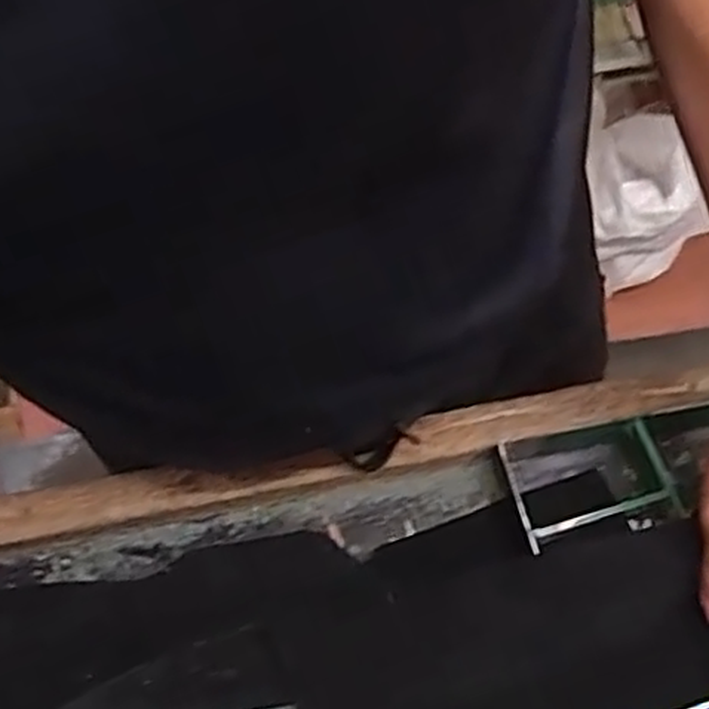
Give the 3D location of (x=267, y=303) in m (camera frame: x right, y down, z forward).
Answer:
(-0.028, -0.015, 0.290)

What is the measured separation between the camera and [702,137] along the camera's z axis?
39.7cm

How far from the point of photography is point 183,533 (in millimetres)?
500

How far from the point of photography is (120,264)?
0.25m

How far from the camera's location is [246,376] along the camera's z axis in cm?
33.1

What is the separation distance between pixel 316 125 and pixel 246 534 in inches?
12.40

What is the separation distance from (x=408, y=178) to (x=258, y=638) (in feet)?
0.84

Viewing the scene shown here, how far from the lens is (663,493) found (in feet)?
1.53

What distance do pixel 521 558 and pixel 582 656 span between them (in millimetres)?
60

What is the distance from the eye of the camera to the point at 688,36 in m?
0.38

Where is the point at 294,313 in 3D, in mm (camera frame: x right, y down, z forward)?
(-20, -12, 301)

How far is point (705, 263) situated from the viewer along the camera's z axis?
1.60m

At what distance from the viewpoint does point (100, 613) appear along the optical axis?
0.46 metres

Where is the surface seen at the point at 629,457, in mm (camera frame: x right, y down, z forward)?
(165, 63, 513)

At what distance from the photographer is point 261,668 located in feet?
1.39
